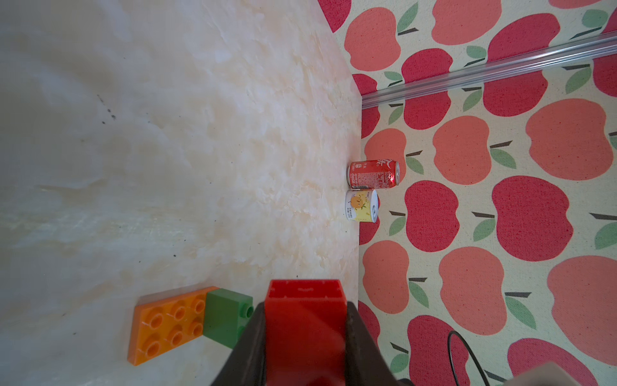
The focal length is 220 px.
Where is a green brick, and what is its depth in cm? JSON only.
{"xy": [228, 304], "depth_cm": 16.9}
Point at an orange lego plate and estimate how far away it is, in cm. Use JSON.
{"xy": [168, 320], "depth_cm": 15.3}
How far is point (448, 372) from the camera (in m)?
0.520
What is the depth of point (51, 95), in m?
0.115
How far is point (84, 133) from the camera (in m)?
0.126
